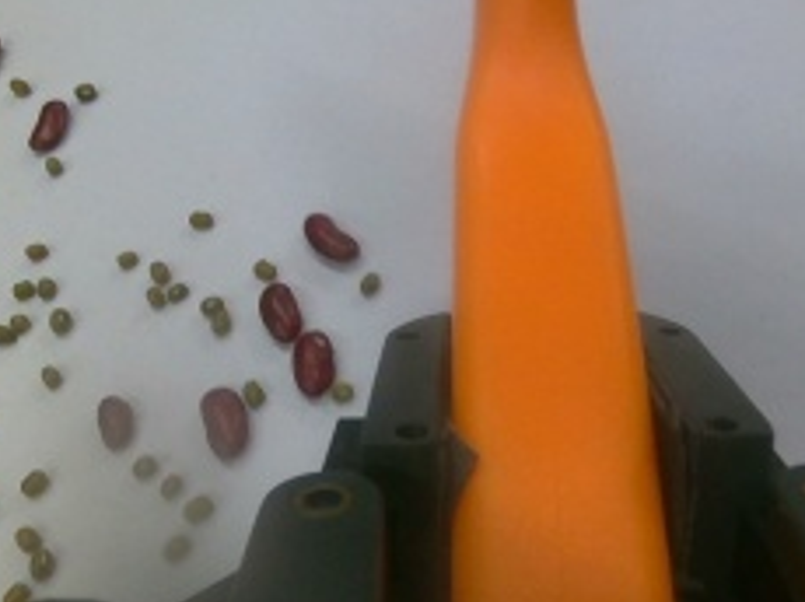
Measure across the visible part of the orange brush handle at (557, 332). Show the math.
True size: about 2.0 cm
Edge pixels: (453, 336), (635, 330)
Size in the image = sqrt((635 - 453)^2 + (336 - 330)^2) = 182 px
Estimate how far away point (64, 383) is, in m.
0.169
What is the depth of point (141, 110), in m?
0.209
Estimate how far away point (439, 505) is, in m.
0.076
